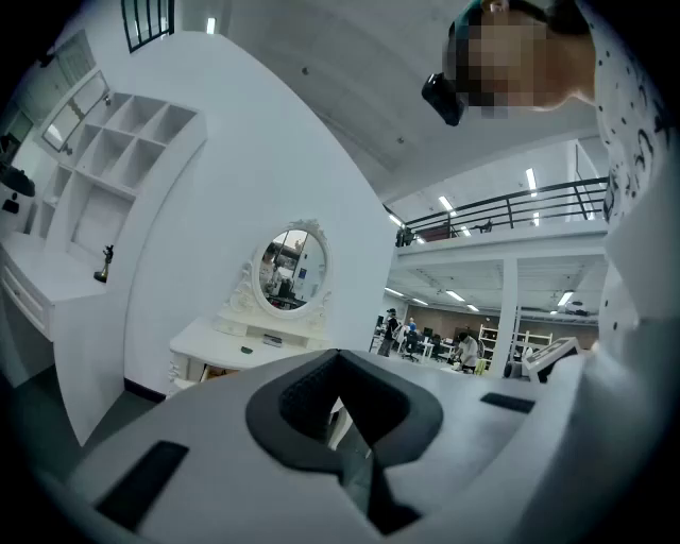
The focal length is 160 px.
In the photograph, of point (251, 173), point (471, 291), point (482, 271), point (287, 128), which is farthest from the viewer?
point (471, 291)

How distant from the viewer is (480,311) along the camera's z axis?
16.426ft

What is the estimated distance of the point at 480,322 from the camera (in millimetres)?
4925

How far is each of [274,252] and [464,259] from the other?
3.258m

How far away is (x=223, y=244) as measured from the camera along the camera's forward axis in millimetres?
871

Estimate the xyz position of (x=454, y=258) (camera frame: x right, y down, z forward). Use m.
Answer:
(2.292, -0.269, 2.797)

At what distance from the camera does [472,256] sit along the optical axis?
2518 mm

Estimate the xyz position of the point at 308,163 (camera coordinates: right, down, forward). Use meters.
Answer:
(-0.245, -0.884, 1.142)

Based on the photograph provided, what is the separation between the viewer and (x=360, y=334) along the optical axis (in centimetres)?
137.3

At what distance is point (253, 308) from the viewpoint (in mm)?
919

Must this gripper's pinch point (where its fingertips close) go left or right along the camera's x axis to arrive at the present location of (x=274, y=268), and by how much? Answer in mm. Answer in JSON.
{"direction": "left", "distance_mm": 435}

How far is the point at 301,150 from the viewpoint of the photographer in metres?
1.109

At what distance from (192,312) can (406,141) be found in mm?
5393

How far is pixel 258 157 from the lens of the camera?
0.954m

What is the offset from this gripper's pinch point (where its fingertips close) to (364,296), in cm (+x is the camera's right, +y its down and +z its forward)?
(22.1, 16.6, 128.5)

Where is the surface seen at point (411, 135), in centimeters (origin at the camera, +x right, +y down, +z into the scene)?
(190.7, -359.6, 324.8)

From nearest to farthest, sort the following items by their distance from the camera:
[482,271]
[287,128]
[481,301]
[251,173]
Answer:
[251,173]
[287,128]
[482,271]
[481,301]

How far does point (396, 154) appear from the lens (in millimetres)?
3910

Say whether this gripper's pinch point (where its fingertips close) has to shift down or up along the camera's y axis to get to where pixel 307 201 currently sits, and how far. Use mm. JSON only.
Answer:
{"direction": "up", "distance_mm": 588}

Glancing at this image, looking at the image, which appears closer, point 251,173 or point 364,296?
point 251,173

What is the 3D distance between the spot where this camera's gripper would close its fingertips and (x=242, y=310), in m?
0.991

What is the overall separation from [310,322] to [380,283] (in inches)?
30.19

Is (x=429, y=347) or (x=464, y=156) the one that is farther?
(x=429, y=347)

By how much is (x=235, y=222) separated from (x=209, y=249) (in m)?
0.231

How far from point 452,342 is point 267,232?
23.509 feet

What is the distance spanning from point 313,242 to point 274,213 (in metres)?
0.349

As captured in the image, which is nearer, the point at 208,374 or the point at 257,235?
the point at 208,374
